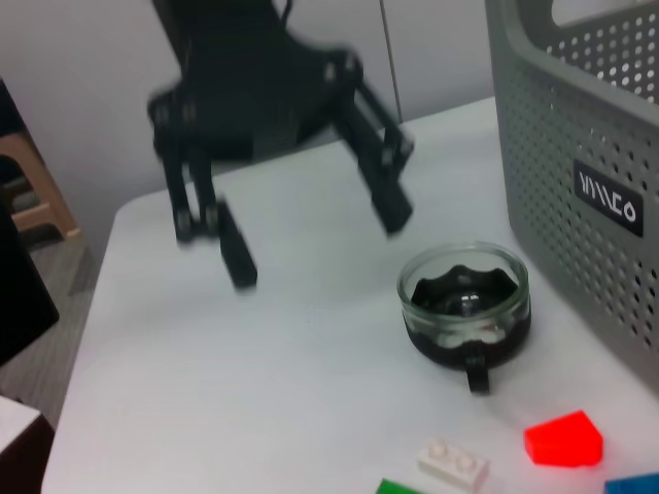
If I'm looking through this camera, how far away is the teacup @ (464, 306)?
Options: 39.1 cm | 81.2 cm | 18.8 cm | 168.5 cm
39.1 cm
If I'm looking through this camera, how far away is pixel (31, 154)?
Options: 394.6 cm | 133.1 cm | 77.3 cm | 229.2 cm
229.2 cm
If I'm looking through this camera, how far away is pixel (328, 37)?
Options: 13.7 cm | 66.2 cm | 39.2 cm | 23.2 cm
66.2 cm
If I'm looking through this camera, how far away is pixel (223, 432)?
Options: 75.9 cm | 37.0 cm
37.0 cm
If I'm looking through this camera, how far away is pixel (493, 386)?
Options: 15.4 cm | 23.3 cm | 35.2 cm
35.2 cm
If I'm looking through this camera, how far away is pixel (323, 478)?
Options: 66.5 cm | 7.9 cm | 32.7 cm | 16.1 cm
32.7 cm
